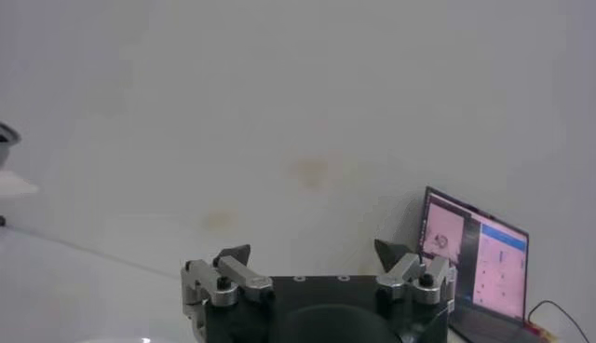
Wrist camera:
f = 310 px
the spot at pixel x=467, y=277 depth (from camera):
0.726 meters
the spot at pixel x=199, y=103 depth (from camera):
0.630 meters
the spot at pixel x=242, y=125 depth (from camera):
0.654 meters
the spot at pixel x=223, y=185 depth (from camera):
0.658 meters
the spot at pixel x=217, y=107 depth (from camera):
0.639 meters
